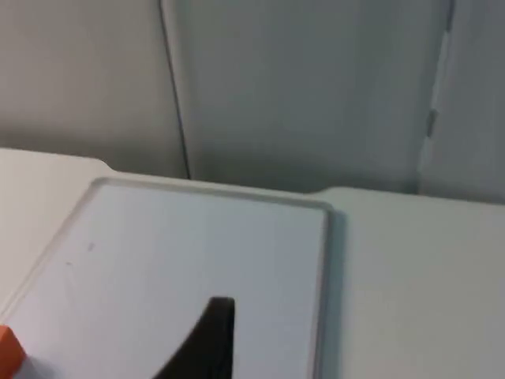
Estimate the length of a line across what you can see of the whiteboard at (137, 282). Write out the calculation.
Physical span ≈ 37.4 cm
Endpoints: (36, 278), (320, 291)
Apparent span = √((320 - 36)² + (291 - 278)²) = 284 px
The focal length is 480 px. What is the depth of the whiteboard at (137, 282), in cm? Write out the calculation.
Depth = focal length × physical span / apparent span = 480 × 37.4 / 284 = 63.2 cm
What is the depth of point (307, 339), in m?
0.555
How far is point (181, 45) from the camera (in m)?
0.733
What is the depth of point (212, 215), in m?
0.725
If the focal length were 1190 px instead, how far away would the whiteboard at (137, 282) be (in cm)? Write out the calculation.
Depth = focal length × physical span / apparent span = 1190 × 37.4 / 284 = 156.7 cm
